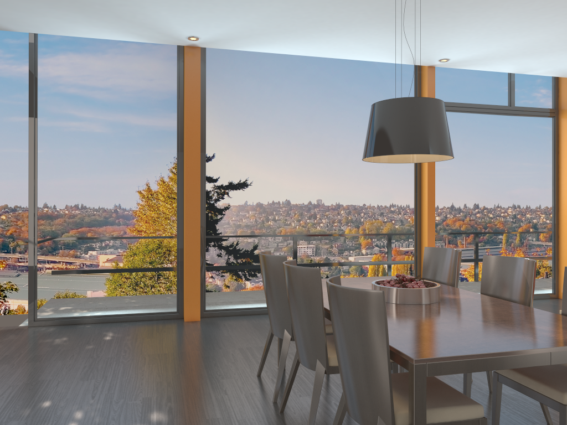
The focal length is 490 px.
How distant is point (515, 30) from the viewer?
5100mm

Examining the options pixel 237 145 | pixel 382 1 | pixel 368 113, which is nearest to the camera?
pixel 382 1

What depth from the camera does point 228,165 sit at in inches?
233

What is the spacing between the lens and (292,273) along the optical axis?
275 cm

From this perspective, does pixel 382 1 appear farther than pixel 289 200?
No

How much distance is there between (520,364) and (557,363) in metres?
0.18

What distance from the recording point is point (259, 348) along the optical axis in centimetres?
450

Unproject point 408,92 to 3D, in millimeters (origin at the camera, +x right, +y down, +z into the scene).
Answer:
(1667, -1544, 6526)

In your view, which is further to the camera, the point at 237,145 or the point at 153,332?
the point at 237,145

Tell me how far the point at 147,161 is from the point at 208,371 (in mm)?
2744

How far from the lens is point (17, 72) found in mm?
7711

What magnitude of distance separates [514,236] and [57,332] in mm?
5977

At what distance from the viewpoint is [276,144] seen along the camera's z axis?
6.07 m

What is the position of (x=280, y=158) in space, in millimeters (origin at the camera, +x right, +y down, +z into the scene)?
(-38, -616, 6082)

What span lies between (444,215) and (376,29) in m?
2.80

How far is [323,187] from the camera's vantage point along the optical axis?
6220 millimetres

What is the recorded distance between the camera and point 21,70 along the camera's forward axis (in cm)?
772

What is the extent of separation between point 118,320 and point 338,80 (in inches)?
155

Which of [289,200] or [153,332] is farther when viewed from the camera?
[289,200]

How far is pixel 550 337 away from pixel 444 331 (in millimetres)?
448

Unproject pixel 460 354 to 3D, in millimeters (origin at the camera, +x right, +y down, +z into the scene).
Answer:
(698, 576, 1932)

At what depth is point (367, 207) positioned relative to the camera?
6.37 metres

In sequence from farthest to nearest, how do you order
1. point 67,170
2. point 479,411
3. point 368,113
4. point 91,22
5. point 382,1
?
point 368,113 > point 67,170 > point 91,22 > point 382,1 > point 479,411
